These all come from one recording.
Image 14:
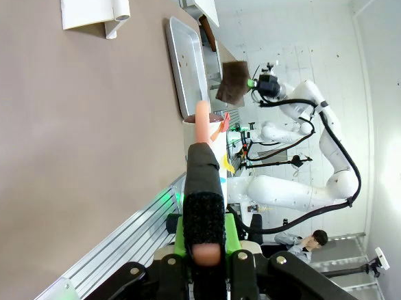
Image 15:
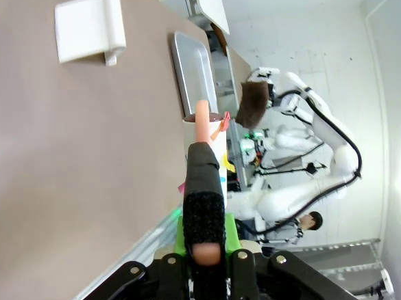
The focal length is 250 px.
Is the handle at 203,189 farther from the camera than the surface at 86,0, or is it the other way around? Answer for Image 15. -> surface at 86,0
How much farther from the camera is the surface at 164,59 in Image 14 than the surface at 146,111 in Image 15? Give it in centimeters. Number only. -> 12.9
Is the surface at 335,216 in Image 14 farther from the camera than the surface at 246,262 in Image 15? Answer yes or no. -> Yes
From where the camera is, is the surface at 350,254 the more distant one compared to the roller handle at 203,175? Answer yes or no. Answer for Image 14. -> Yes
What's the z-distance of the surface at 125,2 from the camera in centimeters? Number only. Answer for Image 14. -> 33.7
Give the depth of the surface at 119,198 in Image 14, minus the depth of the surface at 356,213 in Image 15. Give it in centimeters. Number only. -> -327.8
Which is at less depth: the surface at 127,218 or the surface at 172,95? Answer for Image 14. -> surface at 127,218
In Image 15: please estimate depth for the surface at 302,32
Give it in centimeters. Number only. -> 361.4
